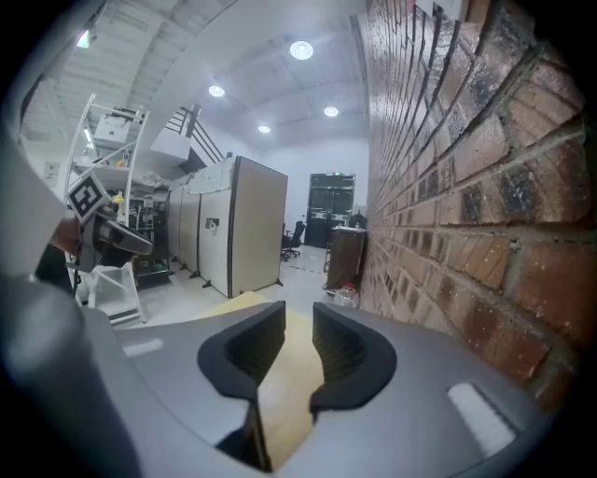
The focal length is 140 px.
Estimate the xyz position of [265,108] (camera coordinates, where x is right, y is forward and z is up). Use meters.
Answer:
(-1.301, 4.446, 4.965)

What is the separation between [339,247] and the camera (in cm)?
183.7

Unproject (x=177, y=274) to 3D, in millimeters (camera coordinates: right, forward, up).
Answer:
(-2120, 1977, -723)

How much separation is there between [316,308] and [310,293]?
223.2 cm

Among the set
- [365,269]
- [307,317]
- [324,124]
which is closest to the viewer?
[307,317]

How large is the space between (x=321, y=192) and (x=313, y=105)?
11.319ft

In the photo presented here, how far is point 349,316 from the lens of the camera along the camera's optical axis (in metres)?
0.079

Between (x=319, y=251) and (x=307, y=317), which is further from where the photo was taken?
(x=319, y=251)

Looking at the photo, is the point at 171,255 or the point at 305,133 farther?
the point at 305,133

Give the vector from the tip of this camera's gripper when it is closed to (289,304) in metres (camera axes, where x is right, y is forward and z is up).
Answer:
(-0.106, 1.662, -0.915)

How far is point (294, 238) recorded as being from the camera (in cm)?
420.7

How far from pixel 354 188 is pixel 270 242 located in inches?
167.74

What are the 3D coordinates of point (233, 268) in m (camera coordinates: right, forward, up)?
(-0.807, 1.642, -0.443)

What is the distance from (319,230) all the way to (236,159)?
4536mm

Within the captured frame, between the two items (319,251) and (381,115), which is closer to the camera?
(381,115)

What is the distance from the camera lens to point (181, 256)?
2.411 m

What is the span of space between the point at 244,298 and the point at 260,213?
56.18 inches

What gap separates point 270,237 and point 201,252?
117.8 cm

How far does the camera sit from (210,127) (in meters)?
3.816

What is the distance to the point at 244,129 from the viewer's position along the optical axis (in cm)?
496.4

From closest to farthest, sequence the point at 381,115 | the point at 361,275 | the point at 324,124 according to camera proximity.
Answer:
the point at 381,115 < the point at 361,275 < the point at 324,124

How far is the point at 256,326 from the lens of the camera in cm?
7.0

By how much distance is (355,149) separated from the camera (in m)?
4.825

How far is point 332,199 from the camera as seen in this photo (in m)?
5.384

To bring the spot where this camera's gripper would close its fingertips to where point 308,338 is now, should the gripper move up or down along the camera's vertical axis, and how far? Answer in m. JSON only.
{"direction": "down", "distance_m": 0.306}

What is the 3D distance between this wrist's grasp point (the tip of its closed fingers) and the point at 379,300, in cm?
61.6

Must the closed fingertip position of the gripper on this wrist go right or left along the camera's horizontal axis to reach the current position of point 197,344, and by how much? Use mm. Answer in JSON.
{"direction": "left", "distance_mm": 36}
